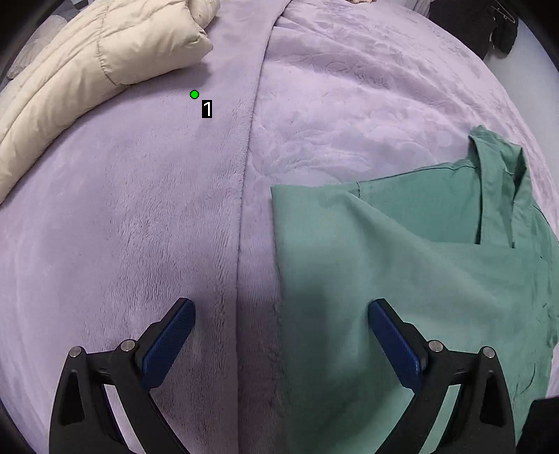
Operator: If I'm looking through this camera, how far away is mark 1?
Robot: roughly 18.7 cm
